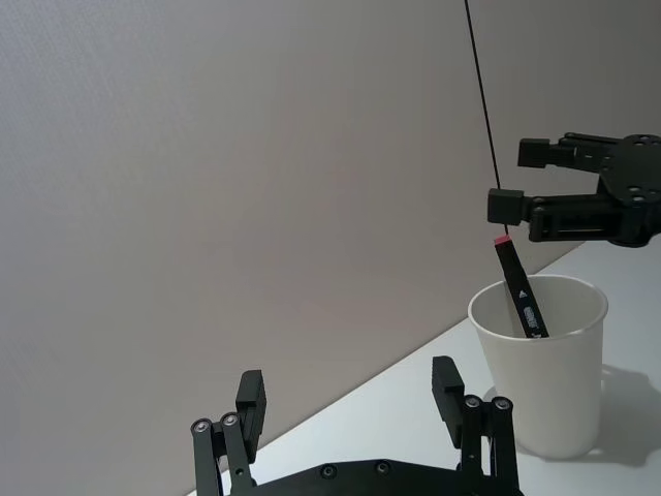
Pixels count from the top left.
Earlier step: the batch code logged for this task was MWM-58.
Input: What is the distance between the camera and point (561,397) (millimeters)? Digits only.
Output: 263
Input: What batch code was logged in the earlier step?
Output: MWM-58
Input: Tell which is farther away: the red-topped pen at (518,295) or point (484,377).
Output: point (484,377)
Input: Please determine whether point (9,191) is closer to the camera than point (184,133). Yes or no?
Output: Yes.
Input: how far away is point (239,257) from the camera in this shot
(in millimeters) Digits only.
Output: 353
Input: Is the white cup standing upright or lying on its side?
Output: The white cup is standing upright.
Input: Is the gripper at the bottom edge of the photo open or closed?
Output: The gripper is open, with a wide gap between its two fingers.
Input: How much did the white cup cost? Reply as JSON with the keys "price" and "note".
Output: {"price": null, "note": "The price can't be told from the photo."}
